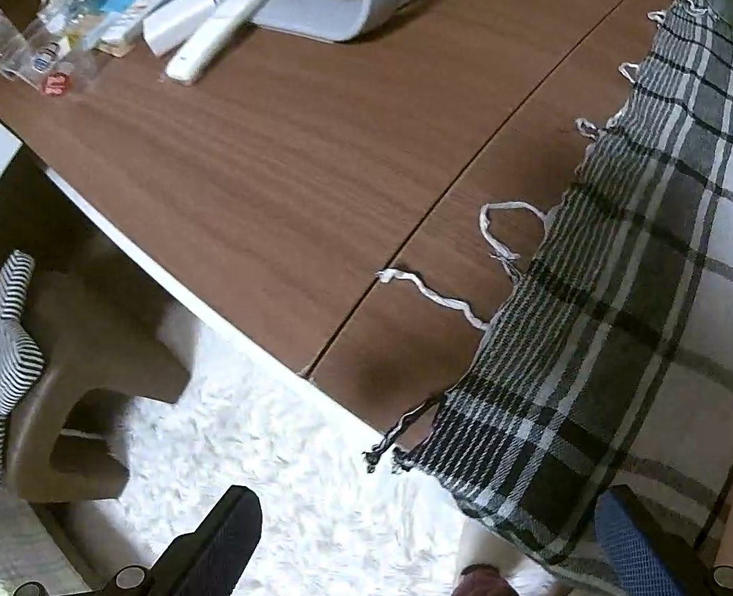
how far point column 566, row 570 from point column 698, row 498
(Unit: cm) Answer in a sentence.
Taking depth into account, point column 566, row 570 and point column 698, row 498 are 6.7 cm apart.
Find the distance between point column 712, row 94 and the camera. (Unit: cm) Answer in a sentence.
Point column 712, row 94 is at a depth of 19.5 cm.
Please report the distance between the lens and point column 101, row 274. (Unit: cm) Answer in a sentence.
Relative to the camera, point column 101, row 274 sits at a depth of 115.0 cm.
Estimate the distance between the camera and point column 566, row 570. (Unit: cm) Answer in a sentence.
From the viewpoint of this photo, point column 566, row 570 is 13.0 cm away.
